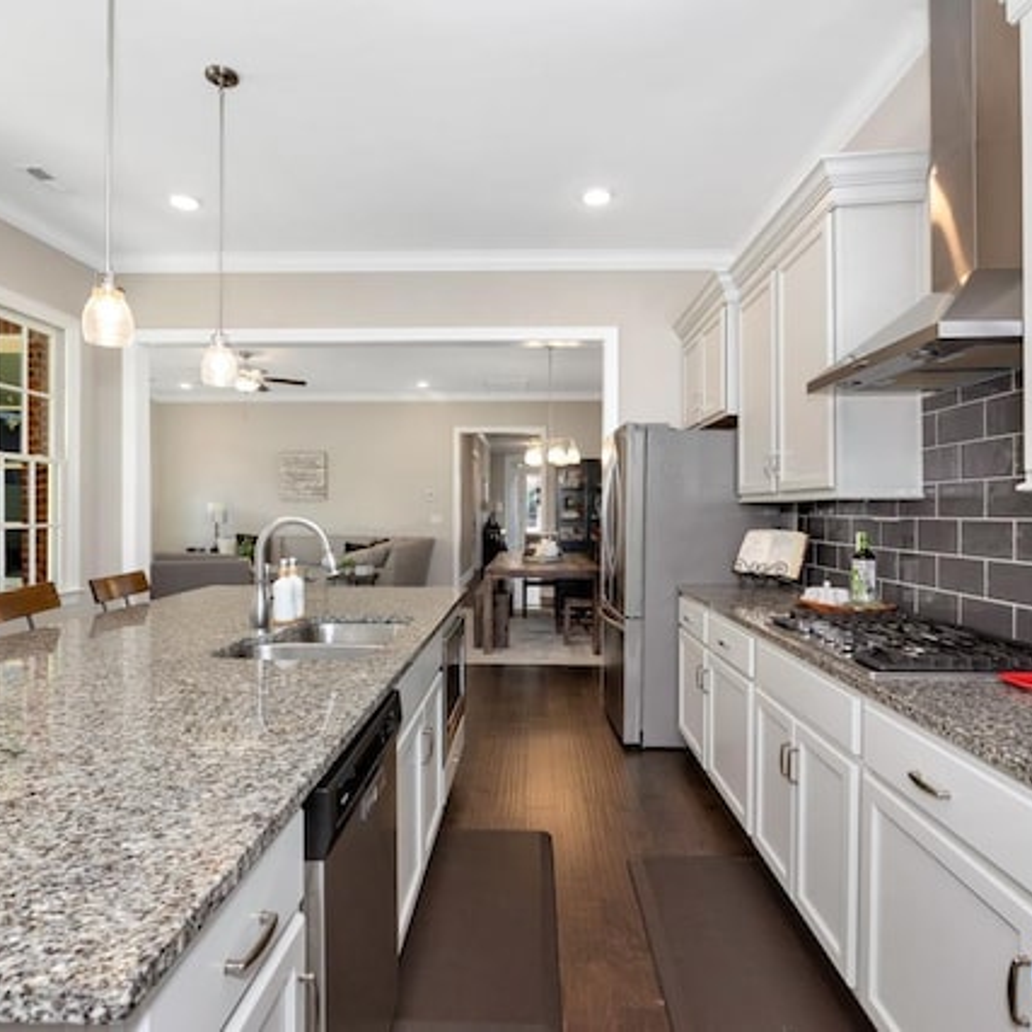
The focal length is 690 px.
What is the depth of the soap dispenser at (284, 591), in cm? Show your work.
Edges: (286, 557), (286, 623)
True span ≈ 20.4 cm
Apparent span = 623 - 557 = 66 px
Depth = focal length * true span / apparent span = 690 * 20.4 / 66 = 213.3 cm
